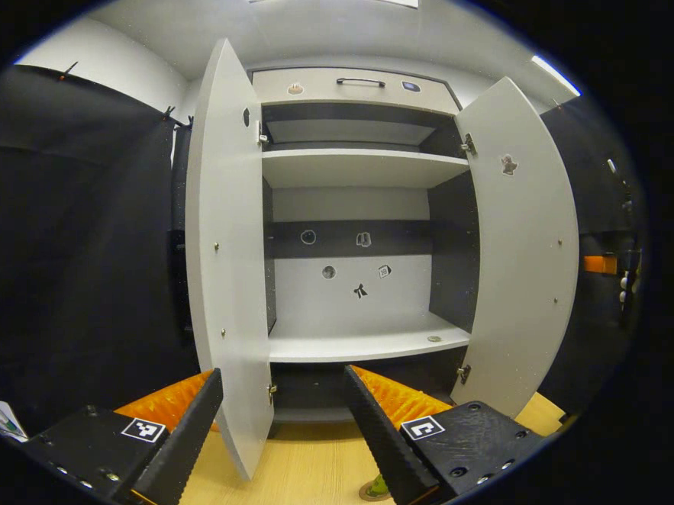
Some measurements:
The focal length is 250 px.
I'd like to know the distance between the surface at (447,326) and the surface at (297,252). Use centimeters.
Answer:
I get 47.6cm.
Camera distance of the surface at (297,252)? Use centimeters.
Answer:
Close to 67.9cm.
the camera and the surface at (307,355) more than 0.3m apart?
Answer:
yes
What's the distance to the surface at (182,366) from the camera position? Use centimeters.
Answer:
Estimated at 86.6cm.
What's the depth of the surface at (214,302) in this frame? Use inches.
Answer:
7.9in, roughly.
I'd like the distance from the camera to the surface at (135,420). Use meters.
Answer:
About 0.049m from the camera.
